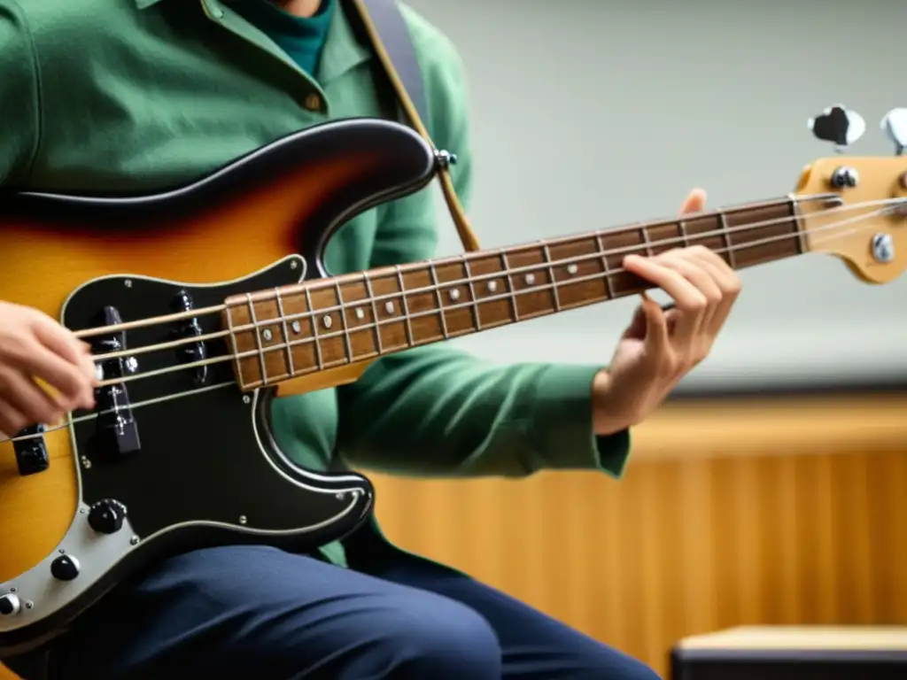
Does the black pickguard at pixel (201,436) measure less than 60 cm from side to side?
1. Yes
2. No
1. Yes
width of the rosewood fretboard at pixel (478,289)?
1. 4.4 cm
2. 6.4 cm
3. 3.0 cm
2. 6.4 cm
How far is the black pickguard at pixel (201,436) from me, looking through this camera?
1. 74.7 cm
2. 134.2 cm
2. 134.2 cm
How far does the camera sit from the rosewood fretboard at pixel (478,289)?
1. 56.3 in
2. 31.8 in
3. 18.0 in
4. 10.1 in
1. 56.3 in
